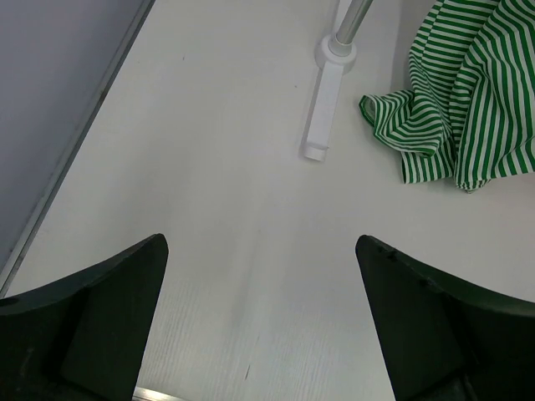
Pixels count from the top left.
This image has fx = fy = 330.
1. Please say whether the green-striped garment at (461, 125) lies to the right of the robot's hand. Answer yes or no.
Yes
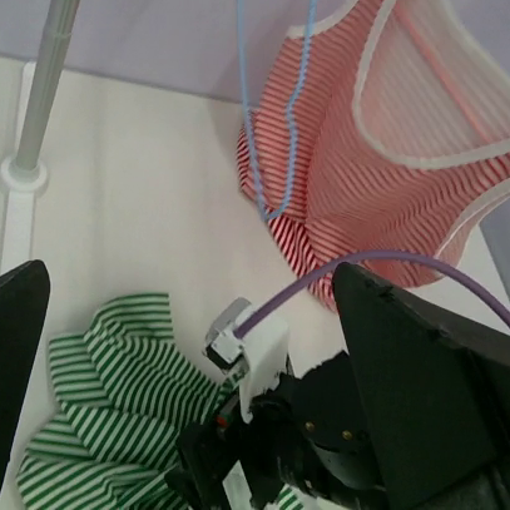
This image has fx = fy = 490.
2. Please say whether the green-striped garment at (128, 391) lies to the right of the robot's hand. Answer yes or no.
No
